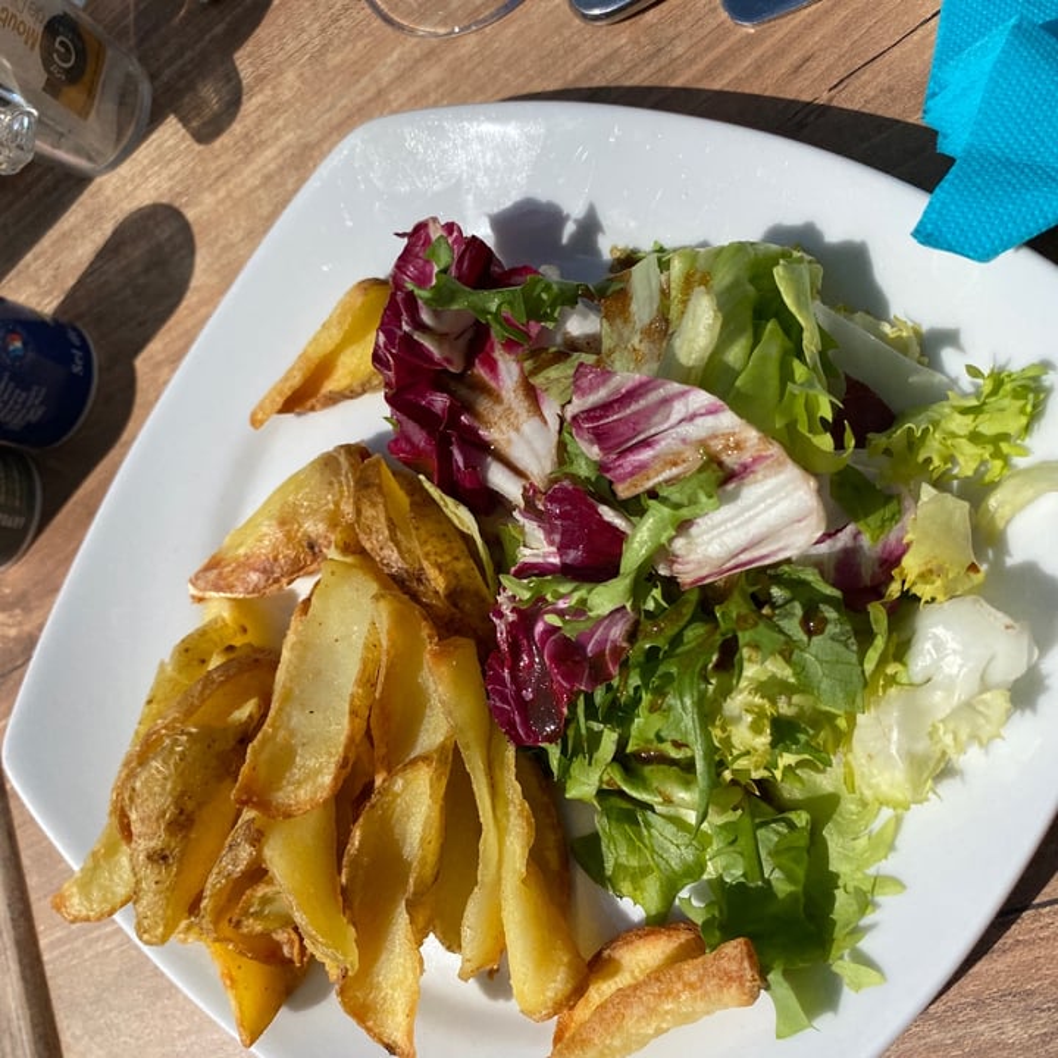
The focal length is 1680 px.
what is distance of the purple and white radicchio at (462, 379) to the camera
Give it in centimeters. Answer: about 48.7 cm
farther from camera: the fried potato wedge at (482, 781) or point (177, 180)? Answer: point (177, 180)
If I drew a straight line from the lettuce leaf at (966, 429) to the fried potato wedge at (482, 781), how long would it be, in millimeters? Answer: about 157 mm
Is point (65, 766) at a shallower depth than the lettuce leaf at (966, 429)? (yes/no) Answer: no
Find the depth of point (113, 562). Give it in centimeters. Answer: about 56.3 cm
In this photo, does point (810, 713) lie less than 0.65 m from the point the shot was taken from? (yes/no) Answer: yes
